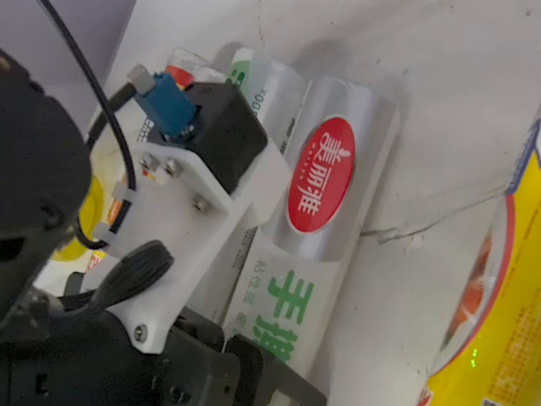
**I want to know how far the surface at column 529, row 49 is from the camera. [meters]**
Roughly 0.232 m.

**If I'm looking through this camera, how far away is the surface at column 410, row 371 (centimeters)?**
Close to 21.4 cm.

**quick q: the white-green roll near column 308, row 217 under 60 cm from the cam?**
Yep.

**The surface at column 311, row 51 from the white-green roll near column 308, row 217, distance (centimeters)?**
Approximately 13.0 cm.

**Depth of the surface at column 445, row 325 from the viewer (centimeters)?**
That's 21.1 cm.

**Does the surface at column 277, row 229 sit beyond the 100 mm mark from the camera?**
Yep.

